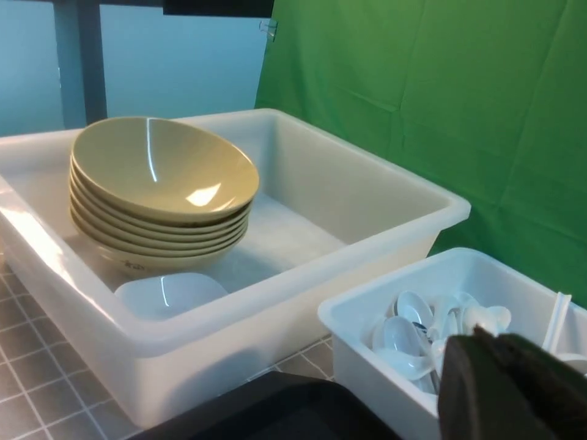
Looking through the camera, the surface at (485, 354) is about 11 centimetres away.
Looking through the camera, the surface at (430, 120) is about 73 centimetres away.
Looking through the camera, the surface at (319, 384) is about 54 centimetres away.
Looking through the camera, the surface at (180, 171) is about 62 centimetres away.
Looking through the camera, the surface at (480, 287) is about 66 centimetres away.
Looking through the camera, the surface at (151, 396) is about 44 centimetres away.
